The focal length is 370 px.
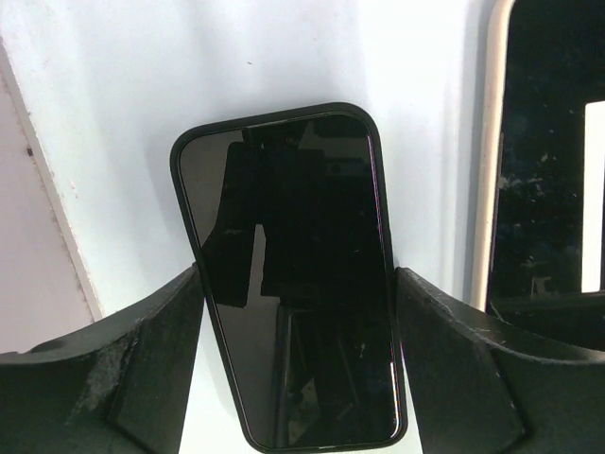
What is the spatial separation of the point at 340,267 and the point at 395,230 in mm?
26

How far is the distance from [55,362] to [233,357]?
0.348 feet

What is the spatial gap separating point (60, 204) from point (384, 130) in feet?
0.469

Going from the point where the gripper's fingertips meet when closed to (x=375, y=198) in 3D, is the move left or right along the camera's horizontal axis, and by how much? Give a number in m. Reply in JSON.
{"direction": "right", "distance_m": 0.027}

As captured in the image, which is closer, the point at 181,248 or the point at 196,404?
the point at 181,248

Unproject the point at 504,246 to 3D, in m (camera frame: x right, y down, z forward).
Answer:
(0.071, 0.006, 0.132)

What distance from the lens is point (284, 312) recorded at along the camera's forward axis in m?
0.150

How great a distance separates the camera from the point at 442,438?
95mm

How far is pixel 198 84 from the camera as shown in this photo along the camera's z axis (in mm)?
137

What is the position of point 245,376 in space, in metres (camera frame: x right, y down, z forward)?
(-0.026, 0.064, 0.161)

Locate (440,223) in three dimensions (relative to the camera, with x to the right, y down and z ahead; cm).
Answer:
(5.1, -0.2, 14.0)

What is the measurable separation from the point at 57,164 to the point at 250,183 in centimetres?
8.9

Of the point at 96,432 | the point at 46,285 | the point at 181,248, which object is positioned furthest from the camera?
the point at 46,285

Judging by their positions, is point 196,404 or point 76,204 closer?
point 76,204

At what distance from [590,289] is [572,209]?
1.24 inches

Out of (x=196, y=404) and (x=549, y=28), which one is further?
(x=196, y=404)

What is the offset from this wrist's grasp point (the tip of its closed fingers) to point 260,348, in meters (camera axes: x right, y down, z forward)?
(-0.017, 0.032, 0.007)

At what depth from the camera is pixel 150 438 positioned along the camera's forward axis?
9.2 centimetres

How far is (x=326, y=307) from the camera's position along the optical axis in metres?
0.147

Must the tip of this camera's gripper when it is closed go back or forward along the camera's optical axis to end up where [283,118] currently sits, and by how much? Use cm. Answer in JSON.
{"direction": "back", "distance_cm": 2.1}

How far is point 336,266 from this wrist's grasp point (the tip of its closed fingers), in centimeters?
1.6

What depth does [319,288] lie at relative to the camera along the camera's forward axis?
0.145 meters

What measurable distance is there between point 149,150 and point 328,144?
0.073 metres

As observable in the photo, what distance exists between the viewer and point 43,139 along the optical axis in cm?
15.4

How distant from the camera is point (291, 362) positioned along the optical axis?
0.156m

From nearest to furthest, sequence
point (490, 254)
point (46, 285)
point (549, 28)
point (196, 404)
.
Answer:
point (549, 28) → point (490, 254) → point (196, 404) → point (46, 285)

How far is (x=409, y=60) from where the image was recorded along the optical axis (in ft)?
0.410
